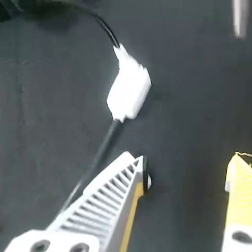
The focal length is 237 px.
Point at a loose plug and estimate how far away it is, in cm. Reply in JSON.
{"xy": [129, 94], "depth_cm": 23.2}
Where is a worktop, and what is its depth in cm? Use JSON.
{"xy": [230, 94], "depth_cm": 23.7}
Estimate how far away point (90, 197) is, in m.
0.094
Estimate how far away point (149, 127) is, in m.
0.231
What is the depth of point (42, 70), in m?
0.300
